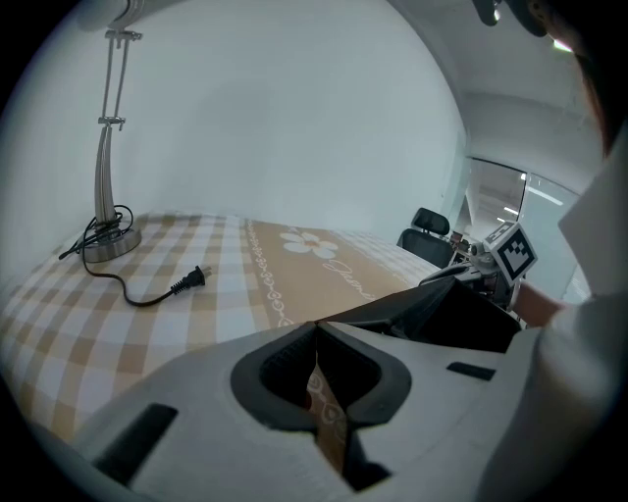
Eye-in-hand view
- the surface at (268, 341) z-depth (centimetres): 7
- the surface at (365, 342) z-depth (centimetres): 7
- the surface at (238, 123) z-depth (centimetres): 32
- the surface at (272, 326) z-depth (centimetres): 15
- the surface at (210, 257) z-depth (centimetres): 24
